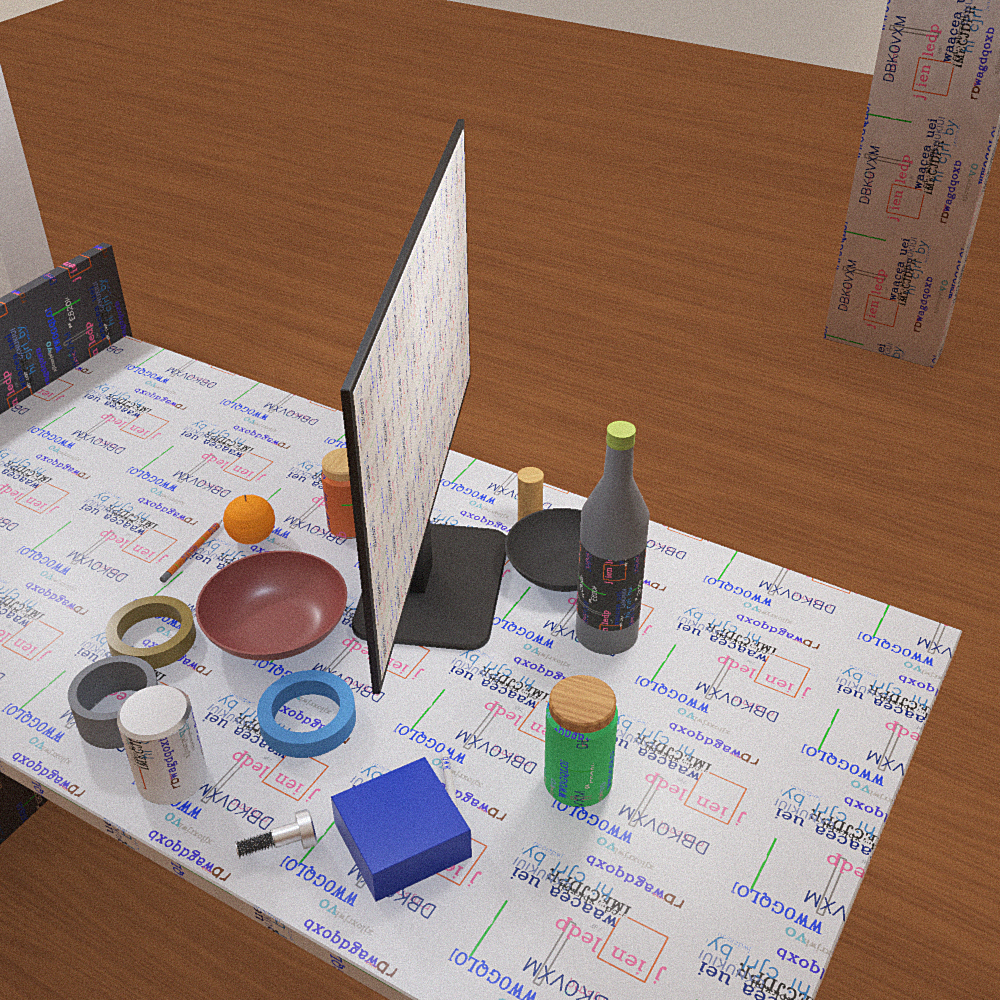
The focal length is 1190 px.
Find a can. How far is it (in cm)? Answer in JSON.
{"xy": [162, 744], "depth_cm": 118.8}
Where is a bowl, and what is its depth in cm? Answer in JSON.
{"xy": [271, 604], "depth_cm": 147.8}
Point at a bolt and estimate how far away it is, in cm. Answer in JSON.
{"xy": [281, 836], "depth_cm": 118.6}
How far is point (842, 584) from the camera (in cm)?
263.9
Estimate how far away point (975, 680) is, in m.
2.414
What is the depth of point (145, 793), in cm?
124.0
